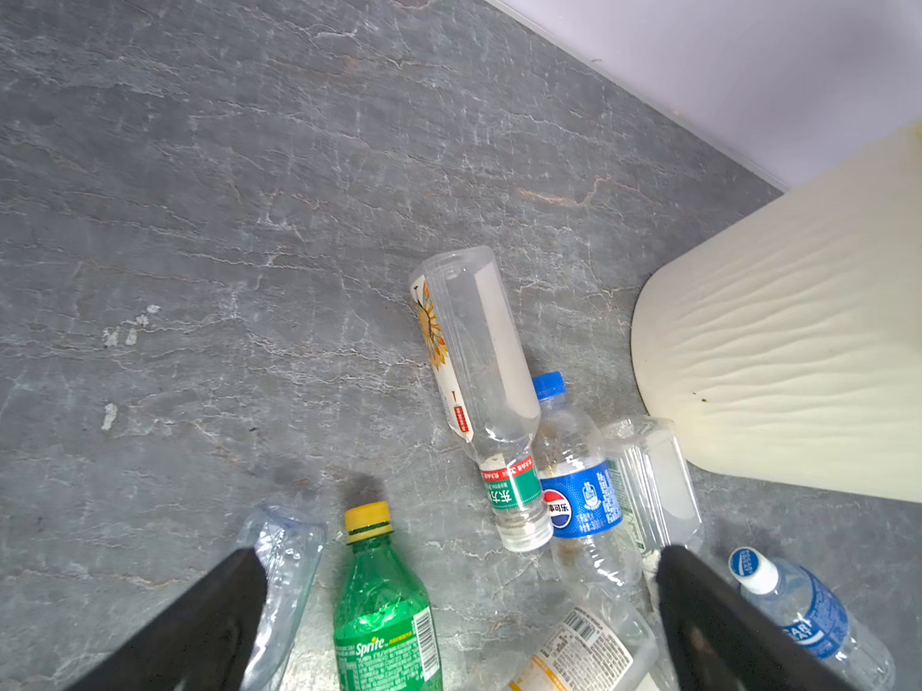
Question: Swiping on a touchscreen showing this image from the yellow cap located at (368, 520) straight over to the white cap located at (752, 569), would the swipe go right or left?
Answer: Right

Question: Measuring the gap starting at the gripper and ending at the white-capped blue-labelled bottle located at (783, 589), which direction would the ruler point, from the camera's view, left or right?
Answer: Right

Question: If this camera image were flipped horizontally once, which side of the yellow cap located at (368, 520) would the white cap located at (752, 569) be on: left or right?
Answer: Left

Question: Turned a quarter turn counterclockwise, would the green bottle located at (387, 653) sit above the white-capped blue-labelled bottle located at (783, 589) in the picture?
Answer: No

